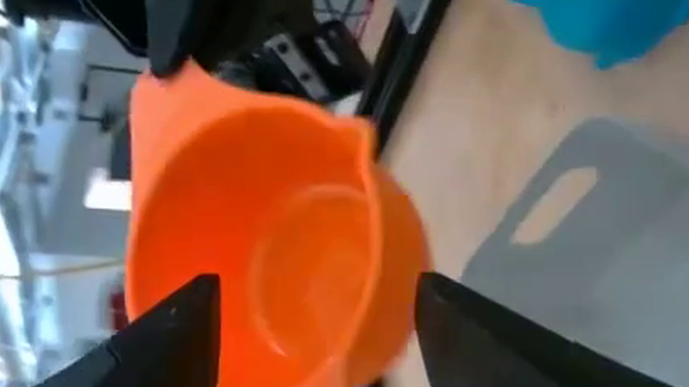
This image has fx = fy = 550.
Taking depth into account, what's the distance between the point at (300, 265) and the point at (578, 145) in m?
0.142 m
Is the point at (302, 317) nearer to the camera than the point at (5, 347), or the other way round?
the point at (302, 317)
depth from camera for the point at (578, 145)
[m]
0.250 m
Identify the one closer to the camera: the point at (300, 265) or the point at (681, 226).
the point at (300, 265)
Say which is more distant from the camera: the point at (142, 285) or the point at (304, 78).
the point at (304, 78)
